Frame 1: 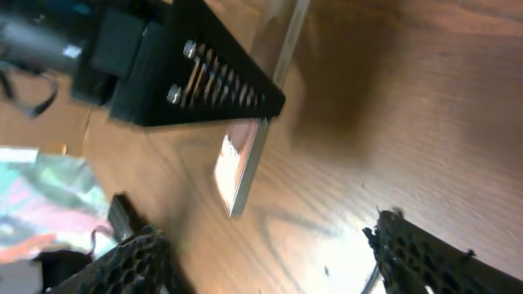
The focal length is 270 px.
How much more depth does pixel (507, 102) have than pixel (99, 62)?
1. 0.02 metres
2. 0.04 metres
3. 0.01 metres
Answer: 2
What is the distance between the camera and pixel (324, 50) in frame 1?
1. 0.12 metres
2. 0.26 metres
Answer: 2
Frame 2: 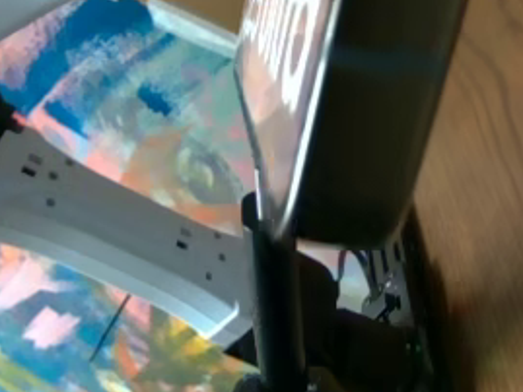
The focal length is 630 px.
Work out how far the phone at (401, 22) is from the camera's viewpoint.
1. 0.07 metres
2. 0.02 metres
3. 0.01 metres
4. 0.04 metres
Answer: 4
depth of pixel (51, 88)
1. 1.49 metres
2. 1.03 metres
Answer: 2
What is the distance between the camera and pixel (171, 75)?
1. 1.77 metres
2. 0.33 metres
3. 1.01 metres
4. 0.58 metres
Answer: 3
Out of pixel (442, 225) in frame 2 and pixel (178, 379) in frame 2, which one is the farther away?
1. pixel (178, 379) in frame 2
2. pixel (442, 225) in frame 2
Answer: 1
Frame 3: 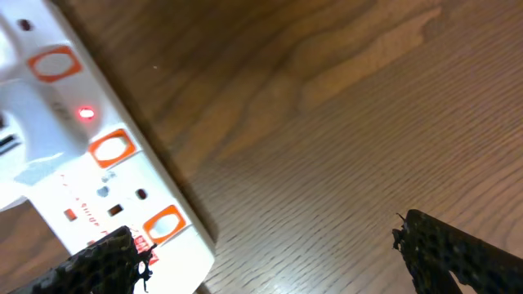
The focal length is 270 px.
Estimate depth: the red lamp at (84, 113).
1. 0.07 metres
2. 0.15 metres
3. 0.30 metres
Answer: 2
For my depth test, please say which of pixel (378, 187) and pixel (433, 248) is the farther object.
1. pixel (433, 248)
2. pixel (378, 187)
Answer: 2
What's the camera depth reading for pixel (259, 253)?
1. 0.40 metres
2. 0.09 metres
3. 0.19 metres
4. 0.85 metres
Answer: 3
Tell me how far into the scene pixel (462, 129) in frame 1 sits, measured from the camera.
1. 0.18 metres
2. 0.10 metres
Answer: 1
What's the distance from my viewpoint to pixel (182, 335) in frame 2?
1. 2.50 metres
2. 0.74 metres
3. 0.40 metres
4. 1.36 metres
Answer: 4
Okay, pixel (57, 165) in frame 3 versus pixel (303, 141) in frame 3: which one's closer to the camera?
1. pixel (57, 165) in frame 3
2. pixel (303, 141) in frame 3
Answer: 1
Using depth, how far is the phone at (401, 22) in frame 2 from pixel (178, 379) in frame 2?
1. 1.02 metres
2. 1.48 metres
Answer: 2
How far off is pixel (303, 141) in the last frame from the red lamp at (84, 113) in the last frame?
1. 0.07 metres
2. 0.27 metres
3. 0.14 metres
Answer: 3
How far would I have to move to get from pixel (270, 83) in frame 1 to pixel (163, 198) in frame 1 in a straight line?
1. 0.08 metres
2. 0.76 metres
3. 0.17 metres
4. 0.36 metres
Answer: 4
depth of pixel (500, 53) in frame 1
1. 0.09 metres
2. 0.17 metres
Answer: 2
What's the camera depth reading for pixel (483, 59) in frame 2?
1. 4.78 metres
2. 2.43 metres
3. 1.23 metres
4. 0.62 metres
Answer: 4
